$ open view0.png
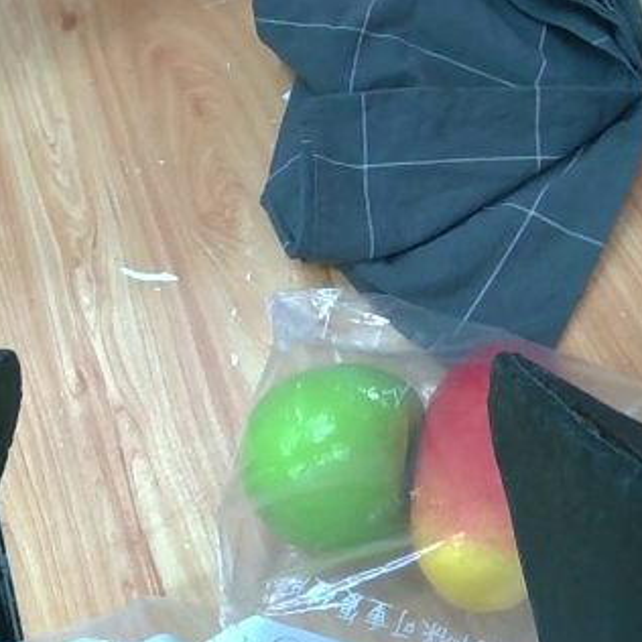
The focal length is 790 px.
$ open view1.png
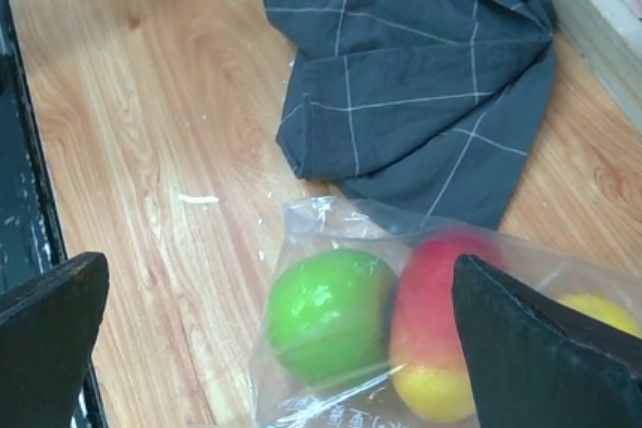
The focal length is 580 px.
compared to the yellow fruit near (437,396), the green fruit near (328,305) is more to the left in this shot.
